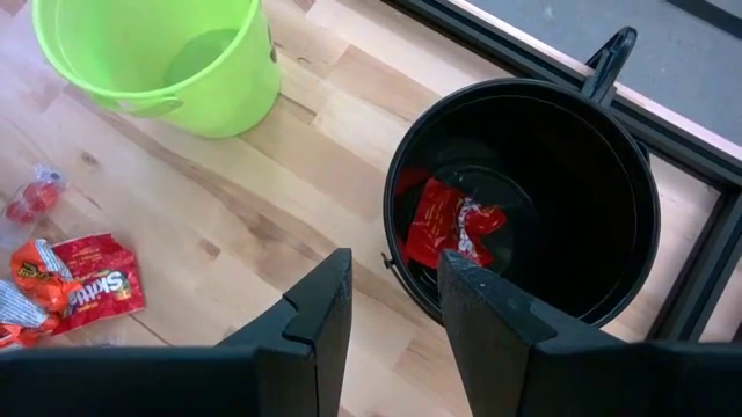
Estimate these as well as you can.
<question>Splitting the photo down the middle, which half would be wrong to throw away if the red candy packet at <99, 261> is needed, right or left?</question>
<answer>left</answer>
<question>Would the red candy packet at <99, 261> sit on the left once the photo is rotated through 180 degrees?</question>
<answer>no</answer>
